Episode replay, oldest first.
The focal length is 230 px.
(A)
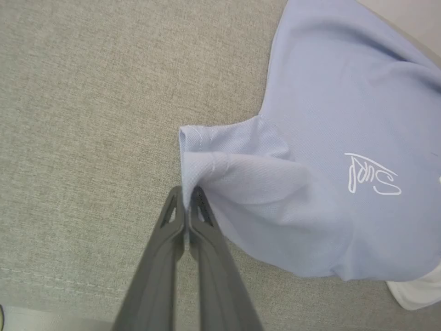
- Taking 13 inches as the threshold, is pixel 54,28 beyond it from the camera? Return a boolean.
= False
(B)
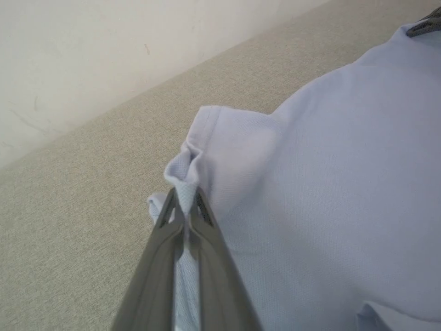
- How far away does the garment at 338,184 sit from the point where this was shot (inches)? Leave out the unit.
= 8.0
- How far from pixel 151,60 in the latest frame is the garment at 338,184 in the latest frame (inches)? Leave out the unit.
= 16.5
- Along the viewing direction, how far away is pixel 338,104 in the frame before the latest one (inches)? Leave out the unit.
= 8.9
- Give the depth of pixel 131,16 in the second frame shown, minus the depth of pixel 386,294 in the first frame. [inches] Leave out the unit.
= 6.6
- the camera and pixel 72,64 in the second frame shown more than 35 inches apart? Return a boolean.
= False
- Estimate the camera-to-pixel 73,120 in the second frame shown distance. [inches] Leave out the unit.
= 17.1
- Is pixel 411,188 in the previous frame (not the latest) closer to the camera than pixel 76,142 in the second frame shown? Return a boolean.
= True
